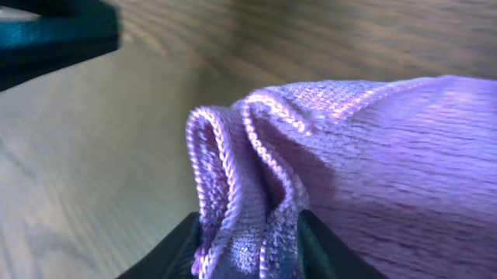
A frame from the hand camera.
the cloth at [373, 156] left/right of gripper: Right.
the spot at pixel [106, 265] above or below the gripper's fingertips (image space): Below.
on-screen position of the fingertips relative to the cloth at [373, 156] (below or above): Below.
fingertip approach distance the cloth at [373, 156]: 40 mm.
